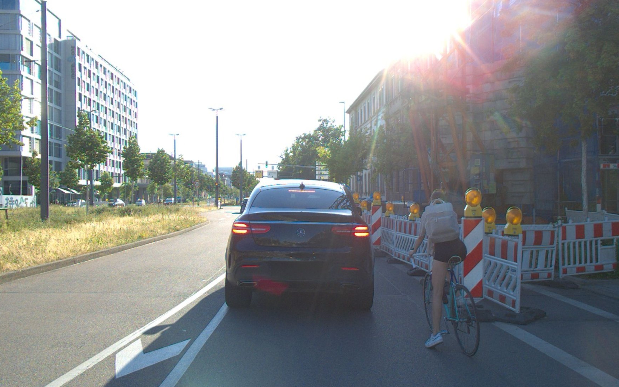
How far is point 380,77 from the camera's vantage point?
172 feet

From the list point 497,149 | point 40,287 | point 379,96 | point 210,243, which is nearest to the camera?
point 40,287

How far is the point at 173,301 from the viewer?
27.1 feet

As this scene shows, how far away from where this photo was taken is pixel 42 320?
6.96 metres

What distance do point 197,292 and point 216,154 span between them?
65576 mm

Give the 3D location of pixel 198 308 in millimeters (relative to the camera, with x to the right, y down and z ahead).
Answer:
(-1527, 1509, 7873)

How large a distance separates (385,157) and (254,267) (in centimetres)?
2426

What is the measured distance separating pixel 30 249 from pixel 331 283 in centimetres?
879

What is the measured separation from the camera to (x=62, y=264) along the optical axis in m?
11.6

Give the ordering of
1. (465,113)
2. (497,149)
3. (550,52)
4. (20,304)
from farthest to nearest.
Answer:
(497,149), (465,113), (550,52), (20,304)

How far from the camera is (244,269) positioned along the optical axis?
703 centimetres

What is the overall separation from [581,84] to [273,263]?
24.7ft

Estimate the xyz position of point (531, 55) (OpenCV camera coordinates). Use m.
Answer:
(4.54, -2.67, 11.59)

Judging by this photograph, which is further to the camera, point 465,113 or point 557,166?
point 557,166

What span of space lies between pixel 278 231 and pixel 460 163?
930 cm

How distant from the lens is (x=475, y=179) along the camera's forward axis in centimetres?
1511

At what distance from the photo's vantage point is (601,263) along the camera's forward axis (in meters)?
10.5

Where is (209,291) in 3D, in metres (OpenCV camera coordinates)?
(-1.57, 1.48, 9.01)

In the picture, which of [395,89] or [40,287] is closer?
[40,287]

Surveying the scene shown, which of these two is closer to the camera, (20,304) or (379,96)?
(20,304)

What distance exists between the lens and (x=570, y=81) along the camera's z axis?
1159 centimetres

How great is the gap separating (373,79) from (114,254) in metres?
42.9

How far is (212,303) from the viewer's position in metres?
8.07
